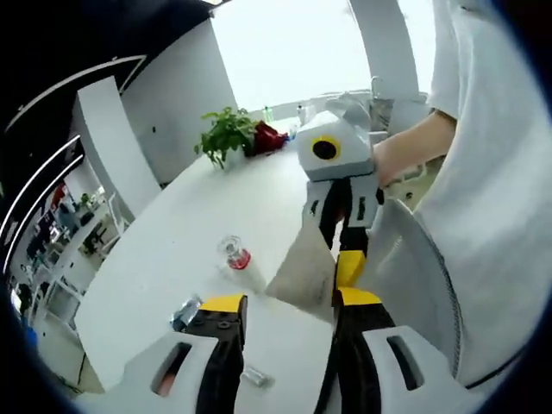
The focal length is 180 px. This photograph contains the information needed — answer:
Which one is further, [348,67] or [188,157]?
[188,157]

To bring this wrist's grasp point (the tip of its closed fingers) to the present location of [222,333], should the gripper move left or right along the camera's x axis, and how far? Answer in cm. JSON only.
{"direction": "left", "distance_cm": 2.2}

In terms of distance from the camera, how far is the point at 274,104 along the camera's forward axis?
7.131 feet

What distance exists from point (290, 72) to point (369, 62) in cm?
99.5

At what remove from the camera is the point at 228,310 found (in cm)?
8.0

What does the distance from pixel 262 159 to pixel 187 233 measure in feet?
1.884

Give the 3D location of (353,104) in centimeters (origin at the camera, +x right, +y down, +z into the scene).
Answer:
(7.1, -9.9, 14.7)

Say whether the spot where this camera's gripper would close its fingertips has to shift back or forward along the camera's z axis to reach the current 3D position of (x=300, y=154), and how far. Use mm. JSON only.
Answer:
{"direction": "forward", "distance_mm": 56}

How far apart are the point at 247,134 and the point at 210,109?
76.15 inches

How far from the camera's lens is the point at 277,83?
1960 millimetres

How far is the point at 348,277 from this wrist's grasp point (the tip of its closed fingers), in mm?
57

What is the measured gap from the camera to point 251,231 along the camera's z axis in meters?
0.557

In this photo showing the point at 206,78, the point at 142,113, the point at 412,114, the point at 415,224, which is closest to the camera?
the point at 415,224

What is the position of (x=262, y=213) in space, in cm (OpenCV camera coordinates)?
(-5.8, 2.1, 61.1)

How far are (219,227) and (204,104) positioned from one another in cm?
244.4

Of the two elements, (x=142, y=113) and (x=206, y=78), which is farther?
(x=142, y=113)

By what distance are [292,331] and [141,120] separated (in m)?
3.918

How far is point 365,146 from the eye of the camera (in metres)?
0.149

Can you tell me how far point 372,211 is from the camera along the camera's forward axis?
0.152m

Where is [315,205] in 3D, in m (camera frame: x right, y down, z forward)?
(0.038, -0.002, 0.194)

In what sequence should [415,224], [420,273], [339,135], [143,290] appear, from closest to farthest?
[339,135] → [420,273] → [415,224] → [143,290]

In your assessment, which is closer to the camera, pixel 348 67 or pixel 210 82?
pixel 348 67

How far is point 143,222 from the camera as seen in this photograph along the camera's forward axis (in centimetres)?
84.7

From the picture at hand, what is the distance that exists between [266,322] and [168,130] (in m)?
3.336

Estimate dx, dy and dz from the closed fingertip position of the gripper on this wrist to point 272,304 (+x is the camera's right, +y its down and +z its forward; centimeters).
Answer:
(-1.2, 15.8, 23.0)

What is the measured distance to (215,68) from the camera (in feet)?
6.155

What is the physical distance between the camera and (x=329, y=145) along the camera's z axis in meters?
0.157
